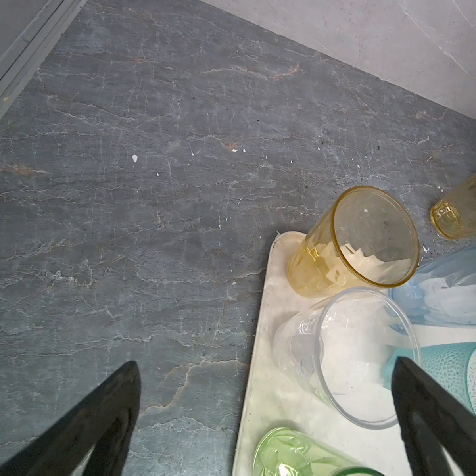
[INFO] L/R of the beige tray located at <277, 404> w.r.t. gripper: right
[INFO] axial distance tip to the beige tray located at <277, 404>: 110 mm
